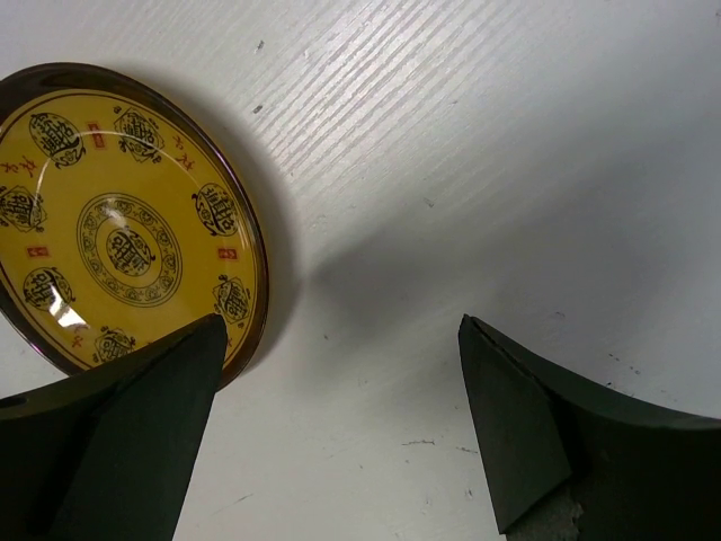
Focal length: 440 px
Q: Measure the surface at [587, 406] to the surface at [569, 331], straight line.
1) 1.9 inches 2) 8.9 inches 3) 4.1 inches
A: 3) 4.1 inches
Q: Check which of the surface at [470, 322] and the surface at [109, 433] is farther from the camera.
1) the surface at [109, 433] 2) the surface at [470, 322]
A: 2) the surface at [470, 322]
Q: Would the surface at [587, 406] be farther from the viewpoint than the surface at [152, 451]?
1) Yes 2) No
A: 2) No
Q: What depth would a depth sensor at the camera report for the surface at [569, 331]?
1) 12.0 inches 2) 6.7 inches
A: 2) 6.7 inches
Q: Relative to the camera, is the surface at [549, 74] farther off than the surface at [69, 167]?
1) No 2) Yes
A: 1) No
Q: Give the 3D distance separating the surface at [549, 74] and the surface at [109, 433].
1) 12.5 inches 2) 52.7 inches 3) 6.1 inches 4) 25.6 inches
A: 3) 6.1 inches
